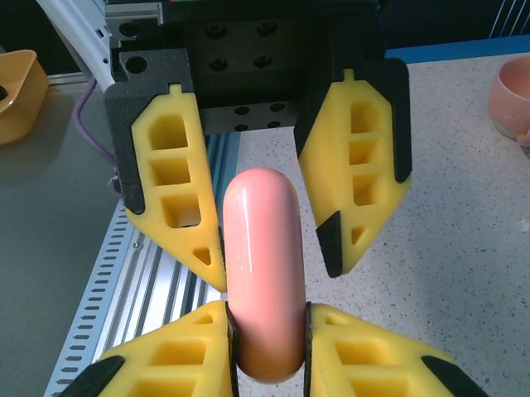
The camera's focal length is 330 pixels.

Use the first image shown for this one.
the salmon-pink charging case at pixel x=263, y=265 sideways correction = Left 2 mm
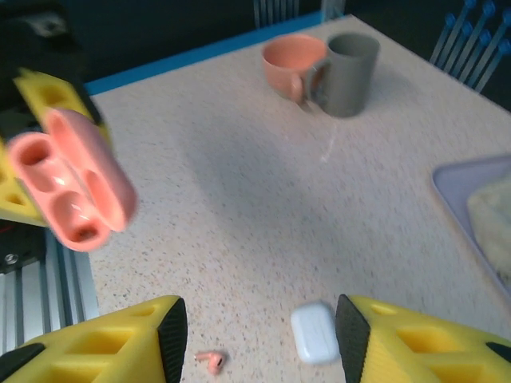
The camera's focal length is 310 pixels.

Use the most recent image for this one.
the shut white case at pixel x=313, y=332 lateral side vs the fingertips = Right
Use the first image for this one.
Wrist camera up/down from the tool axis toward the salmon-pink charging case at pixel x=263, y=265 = Up
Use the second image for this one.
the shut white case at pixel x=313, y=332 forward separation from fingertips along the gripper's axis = 157 mm
